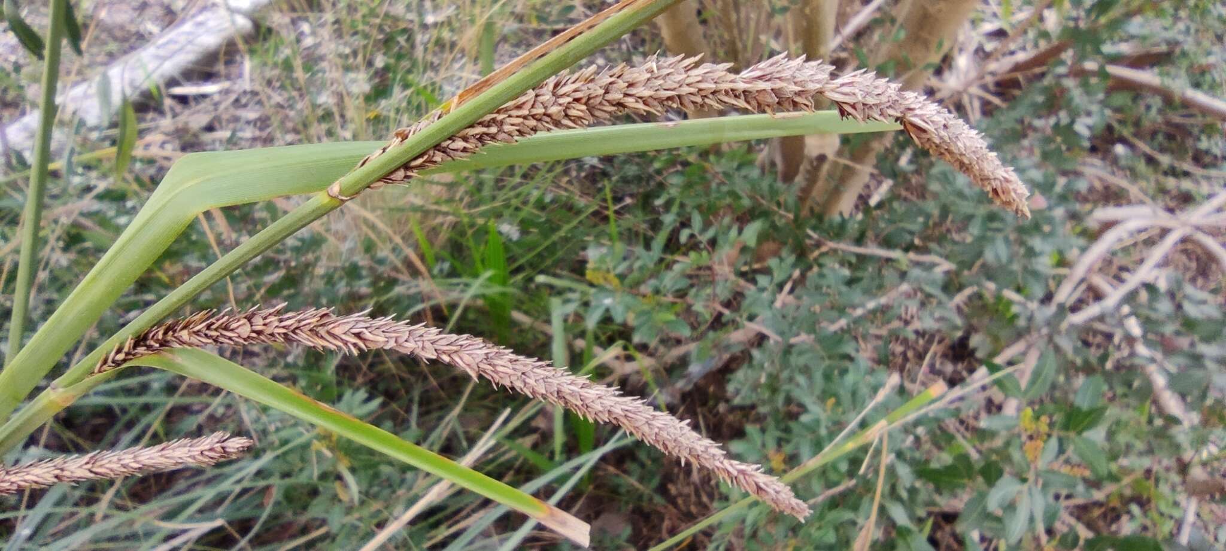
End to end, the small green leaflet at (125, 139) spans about 20 mm.
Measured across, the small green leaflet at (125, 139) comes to 4 mm.
